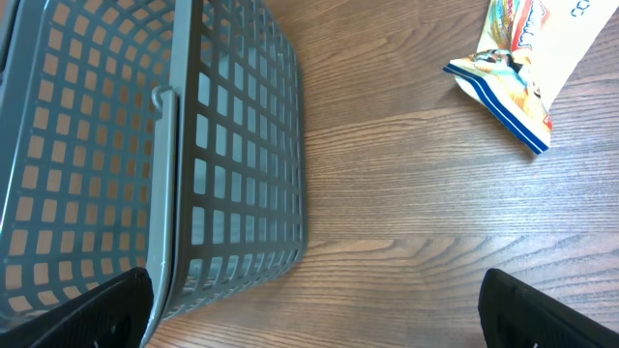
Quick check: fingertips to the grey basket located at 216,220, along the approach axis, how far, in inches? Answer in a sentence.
The fingertips would draw level with the grey basket located at 216,220 after a forward move of 5.2 in.

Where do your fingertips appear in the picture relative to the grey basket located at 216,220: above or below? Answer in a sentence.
The fingertips appear below the grey basket located at 216,220 in the picture.

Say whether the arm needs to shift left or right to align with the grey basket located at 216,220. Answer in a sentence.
To grasp the grey basket located at 216,220, the jaws have to slide left.

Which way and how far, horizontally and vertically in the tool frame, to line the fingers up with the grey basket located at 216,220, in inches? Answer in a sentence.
In the gripper frame, pointing the fingers straight at the grey basket located at 216,220 calls for a shift of 2.9 in to the left and 2.6 in down.

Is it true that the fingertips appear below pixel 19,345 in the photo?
No.

